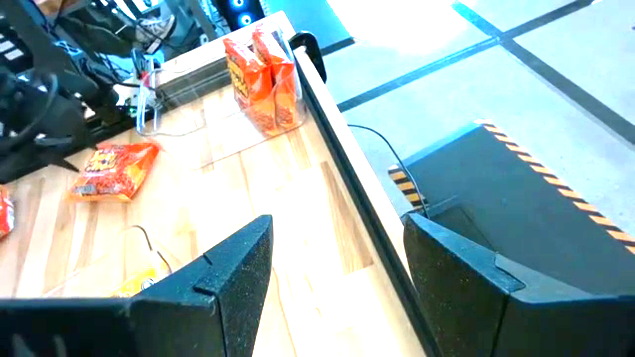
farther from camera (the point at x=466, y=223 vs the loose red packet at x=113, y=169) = The point at x=466, y=223
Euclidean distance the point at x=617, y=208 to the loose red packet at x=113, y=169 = 149 centimetres
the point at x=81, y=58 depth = 56 centimetres
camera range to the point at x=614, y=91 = 134 centimetres
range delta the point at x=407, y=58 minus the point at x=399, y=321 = 144 centimetres
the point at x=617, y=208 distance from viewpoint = 110 centimetres
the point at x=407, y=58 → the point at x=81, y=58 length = 160 centimetres
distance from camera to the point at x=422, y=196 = 124 centimetres
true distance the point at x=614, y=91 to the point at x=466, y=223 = 91 centimetres
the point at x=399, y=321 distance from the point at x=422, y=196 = 95 centimetres
